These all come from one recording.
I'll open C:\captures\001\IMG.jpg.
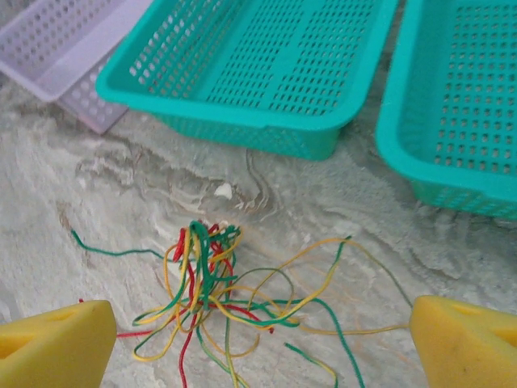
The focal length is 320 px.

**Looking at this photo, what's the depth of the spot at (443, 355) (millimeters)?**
Looks like 79mm.

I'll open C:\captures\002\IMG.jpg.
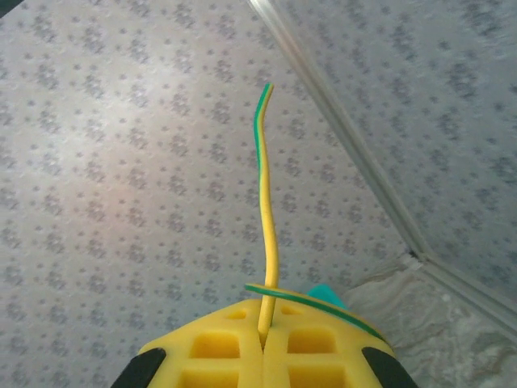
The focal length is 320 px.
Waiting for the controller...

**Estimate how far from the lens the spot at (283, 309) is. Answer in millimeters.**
Estimated at 83mm.

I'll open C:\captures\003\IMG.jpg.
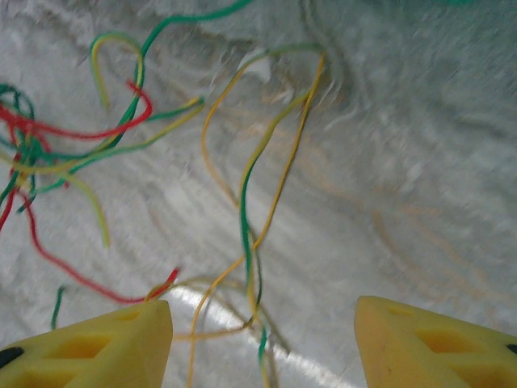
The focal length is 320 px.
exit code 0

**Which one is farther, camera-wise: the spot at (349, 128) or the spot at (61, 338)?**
I'd go with the spot at (349, 128).

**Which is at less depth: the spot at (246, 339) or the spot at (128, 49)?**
The spot at (246, 339) is closer.

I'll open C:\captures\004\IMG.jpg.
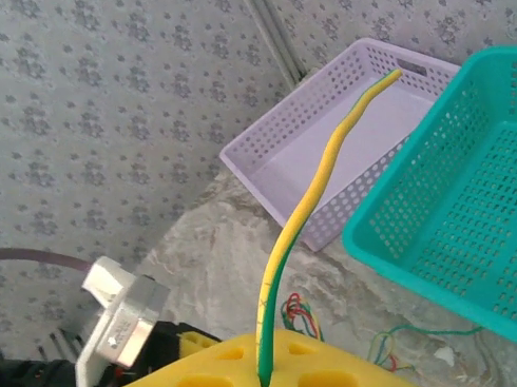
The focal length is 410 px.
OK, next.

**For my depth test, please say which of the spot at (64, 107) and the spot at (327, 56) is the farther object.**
Looks like the spot at (327, 56).

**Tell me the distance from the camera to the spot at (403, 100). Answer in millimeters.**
About 702mm.

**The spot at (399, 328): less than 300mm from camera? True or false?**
False

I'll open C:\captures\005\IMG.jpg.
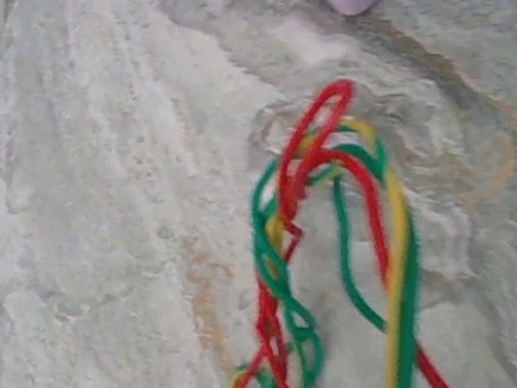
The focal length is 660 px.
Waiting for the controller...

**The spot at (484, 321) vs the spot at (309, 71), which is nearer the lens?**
The spot at (484, 321) is closer.

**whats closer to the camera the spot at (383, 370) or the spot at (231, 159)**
Pretty sure it's the spot at (383, 370).

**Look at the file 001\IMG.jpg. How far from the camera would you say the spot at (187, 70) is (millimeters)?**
That's 397mm.

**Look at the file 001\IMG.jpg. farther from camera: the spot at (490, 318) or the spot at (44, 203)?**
Looks like the spot at (44, 203).

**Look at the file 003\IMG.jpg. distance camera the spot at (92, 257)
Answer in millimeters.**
213mm.

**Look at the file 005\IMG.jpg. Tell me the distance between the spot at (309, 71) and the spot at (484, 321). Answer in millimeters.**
It comes to 115mm.

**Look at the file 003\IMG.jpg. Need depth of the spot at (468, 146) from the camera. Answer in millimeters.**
Roughly 148mm.

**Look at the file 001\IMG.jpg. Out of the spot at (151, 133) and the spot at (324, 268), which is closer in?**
The spot at (324, 268) is the nearer one.

